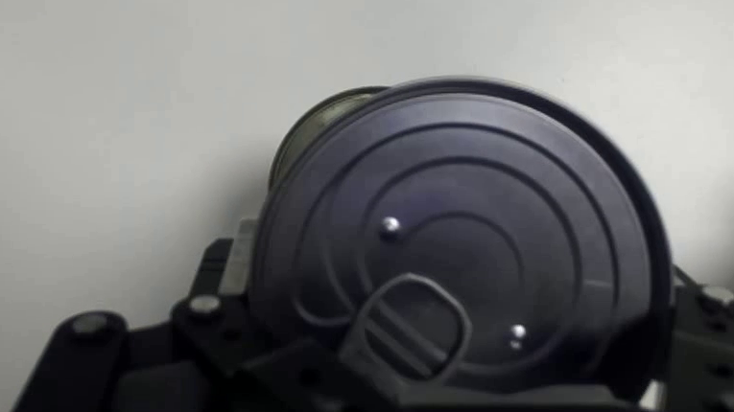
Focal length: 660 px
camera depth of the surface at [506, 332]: 139 mm
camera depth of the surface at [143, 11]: 334 mm
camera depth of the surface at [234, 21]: 334 mm
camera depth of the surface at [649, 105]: 334 mm
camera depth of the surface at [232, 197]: 332 mm
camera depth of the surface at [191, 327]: 113 mm
